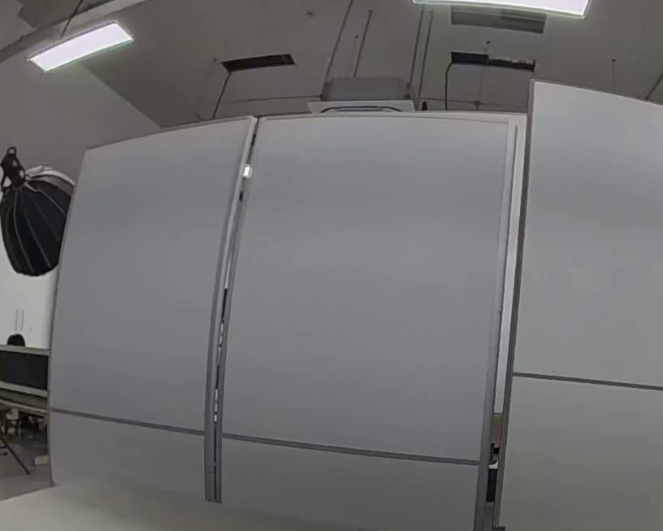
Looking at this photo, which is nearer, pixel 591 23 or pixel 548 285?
pixel 548 285

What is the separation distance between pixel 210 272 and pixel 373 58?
6.266 metres

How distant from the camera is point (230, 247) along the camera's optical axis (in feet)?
5.857

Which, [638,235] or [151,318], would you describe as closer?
[638,235]

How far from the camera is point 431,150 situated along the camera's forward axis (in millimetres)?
1656

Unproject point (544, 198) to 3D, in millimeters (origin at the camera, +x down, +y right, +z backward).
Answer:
(-258, 707, -1484)

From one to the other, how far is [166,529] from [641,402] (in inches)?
57.92

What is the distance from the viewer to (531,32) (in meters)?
5.706

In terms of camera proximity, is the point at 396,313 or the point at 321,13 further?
the point at 321,13

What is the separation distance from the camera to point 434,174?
5.345 ft

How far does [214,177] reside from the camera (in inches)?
74.03

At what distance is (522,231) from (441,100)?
6.811m

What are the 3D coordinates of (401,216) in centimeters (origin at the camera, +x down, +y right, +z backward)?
(-17.2, 23.7, -162.2)

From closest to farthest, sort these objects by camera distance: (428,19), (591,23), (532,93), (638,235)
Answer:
1. (638,235)
2. (532,93)
3. (591,23)
4. (428,19)

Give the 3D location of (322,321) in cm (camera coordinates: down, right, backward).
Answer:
(19.0, -3.3, -161.3)

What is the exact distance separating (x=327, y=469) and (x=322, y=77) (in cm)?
734.9

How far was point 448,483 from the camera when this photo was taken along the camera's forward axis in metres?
1.360

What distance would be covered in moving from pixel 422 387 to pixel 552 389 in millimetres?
429

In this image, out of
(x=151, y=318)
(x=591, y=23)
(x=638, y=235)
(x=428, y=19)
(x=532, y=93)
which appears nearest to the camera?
(x=638, y=235)

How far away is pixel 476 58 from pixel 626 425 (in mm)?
6645

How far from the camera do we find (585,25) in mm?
5226

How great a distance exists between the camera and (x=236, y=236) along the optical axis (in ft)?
5.875

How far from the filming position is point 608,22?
5005 millimetres
